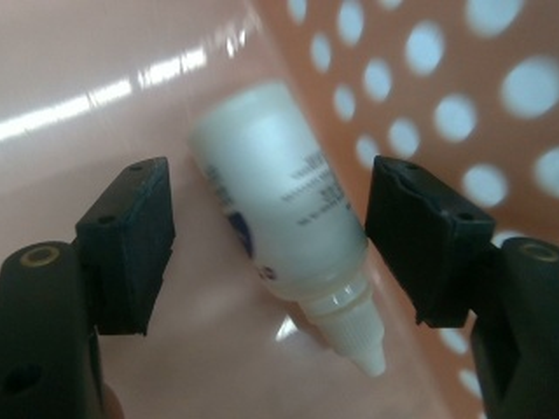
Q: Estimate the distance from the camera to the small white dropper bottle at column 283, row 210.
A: 94 millimetres.
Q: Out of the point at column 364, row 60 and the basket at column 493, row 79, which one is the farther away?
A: The point at column 364, row 60.
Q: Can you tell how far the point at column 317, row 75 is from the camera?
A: 111 millimetres.
